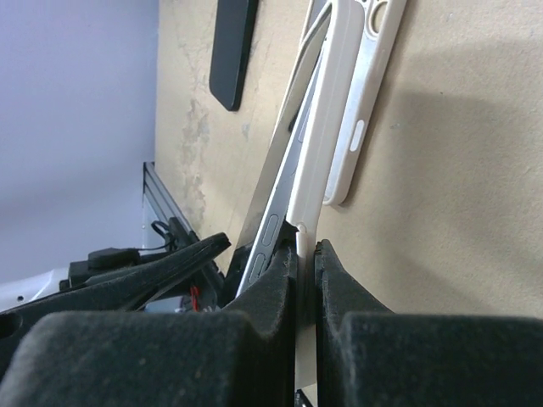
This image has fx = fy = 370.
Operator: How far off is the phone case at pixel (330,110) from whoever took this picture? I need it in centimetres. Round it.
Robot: 12 cm
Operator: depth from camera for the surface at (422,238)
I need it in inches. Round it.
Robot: 7 in
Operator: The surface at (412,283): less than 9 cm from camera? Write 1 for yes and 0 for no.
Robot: 0
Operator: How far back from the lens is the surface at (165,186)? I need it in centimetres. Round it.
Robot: 64 cm
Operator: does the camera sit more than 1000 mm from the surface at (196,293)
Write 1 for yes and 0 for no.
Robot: 0
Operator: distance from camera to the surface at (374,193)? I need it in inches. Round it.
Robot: 9 in
